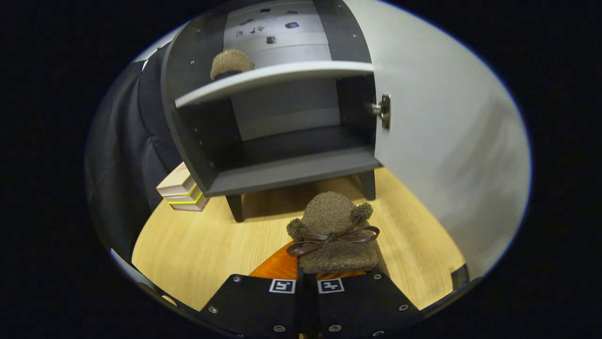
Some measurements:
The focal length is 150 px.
The camera is separated from the spot at pixel (x=224, y=167) by thirty-one centimetres.
Between the spot at pixel (x=219, y=215) and the spot at pixel (x=277, y=99), the one that comes first in depth is the spot at pixel (x=219, y=215).
The spot at pixel (x=280, y=62) is at a depth of thirty-four centimetres.
From the viewpoint of this photo, the spot at pixel (x=357, y=124) is thirty-three centimetres away.
The estimated depth of the spot at pixel (x=312, y=147) from the camera is thirty-three centimetres.
In the real scene, the spot at pixel (x=312, y=147) and the spot at pixel (x=357, y=124) are separated by thirteen centimetres, point to point.
